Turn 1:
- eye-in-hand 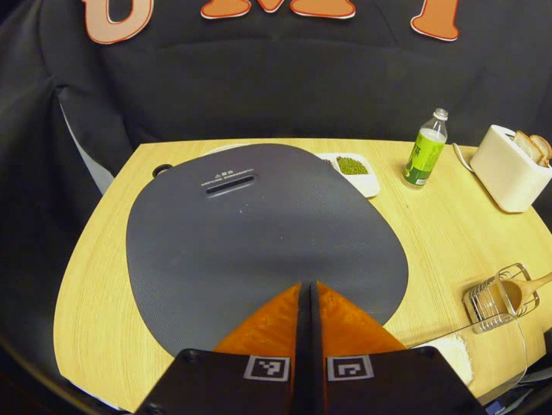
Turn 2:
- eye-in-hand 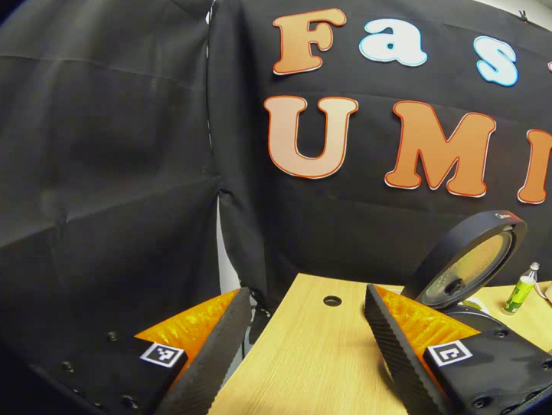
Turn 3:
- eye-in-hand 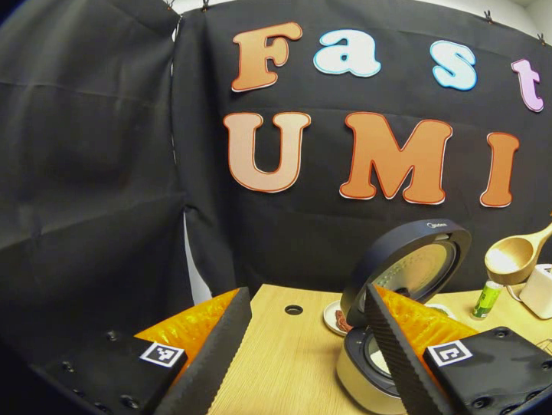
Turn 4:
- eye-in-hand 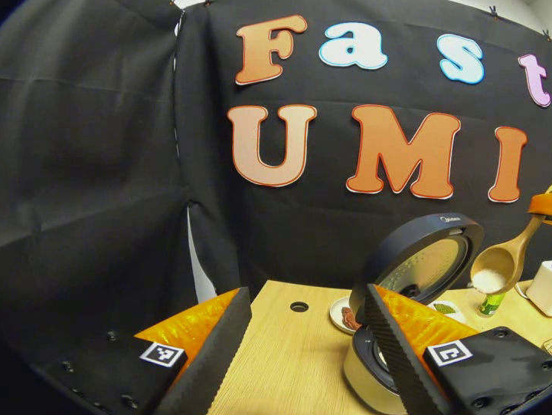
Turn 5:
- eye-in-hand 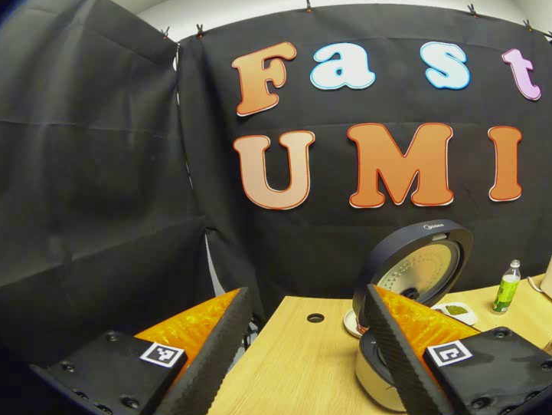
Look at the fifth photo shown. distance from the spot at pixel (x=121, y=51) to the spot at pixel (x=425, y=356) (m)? ~1.085 meters
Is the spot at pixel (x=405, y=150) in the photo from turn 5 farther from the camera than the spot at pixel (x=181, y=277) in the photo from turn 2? nope
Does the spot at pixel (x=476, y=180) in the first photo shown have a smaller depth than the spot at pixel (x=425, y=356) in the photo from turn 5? nope
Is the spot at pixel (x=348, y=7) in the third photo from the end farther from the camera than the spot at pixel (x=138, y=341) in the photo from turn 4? yep
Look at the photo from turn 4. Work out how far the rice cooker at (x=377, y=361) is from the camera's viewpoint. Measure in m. ~0.280 meters
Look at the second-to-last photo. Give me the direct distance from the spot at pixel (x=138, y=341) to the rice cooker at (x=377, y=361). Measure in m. ~0.354 meters
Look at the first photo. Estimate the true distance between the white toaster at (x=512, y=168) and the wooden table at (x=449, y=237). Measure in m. ~0.260 meters
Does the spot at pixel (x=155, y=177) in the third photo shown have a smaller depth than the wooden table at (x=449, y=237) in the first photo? nope
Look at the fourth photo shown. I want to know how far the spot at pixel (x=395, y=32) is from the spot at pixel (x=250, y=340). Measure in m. ~1.166 meters
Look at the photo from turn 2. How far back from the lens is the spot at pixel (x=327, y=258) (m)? ~0.897 meters
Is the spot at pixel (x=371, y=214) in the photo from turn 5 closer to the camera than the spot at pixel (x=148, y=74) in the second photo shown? nope
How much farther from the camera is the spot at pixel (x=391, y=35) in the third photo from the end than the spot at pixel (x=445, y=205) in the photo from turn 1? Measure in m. 0.149 meters
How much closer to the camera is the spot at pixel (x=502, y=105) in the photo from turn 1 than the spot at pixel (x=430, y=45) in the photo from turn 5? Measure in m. 0.095 meters
